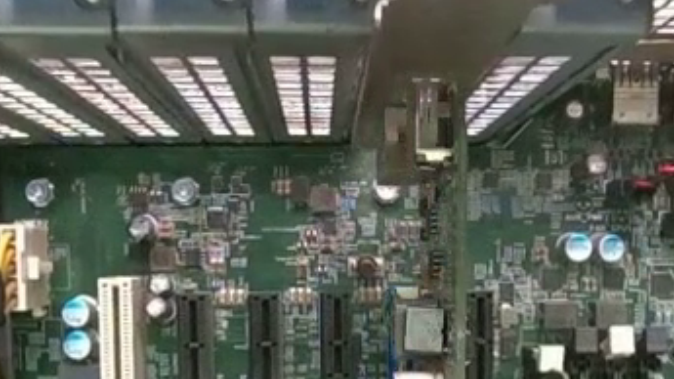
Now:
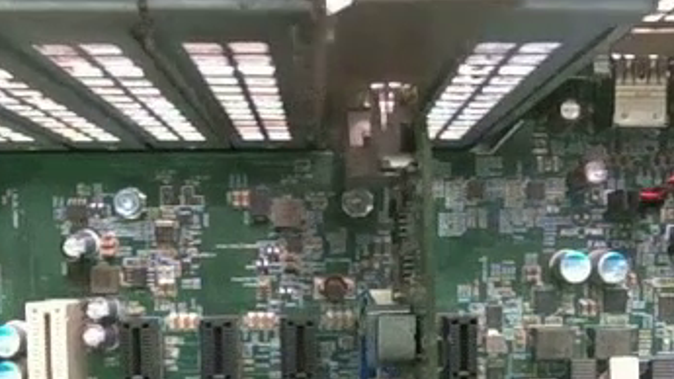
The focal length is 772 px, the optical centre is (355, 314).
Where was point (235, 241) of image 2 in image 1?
[278, 225]
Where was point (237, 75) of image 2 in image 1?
[303, 81]
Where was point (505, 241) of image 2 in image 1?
[516, 225]
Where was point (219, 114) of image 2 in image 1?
[277, 113]
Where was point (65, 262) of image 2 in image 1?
[127, 243]
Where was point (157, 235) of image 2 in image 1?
[209, 219]
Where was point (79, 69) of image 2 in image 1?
[177, 76]
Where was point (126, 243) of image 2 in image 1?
[181, 226]
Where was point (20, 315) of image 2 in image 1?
[90, 290]
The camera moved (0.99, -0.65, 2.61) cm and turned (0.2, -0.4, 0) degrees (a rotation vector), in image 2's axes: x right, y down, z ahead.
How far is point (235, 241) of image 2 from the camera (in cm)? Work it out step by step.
In image 1: (278, 225)
Lens distortion: small
Without the rotation = (278, 225) rotated by (-0.2, 0.4, 0) degrees = (283, 228)
Shift in x = 283 - 235 = 48 px
Pixels from centre = 283 - 355 = -72 px
Depth = (focal length × move right - pixels from centre × move ahead) / shift = (772 × 0.99 - (-72) × 2.61) / 48 = (764.28 - (-187.92)) / 48 = 952.2 / 48 = 19.8 cm
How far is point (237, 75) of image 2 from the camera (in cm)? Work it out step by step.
In image 1: (303, 81)
Lens distortion: small
Without the rotation = (303, 81) rotated by (-0.2, 0.4, 0) degrees = (308, 84)
Shift in x = 308 - 237 = 71 px
Pixels from centre = 308 - 355 = -47 px
Depth = (focal length × move right - pixels from centre × move ahead) / shift = (772 × 0.99 - (-47) × 2.61) / 71 = (764.28 - (-122.67)) / 71 = 886.95 / 71 = 12.5 cm
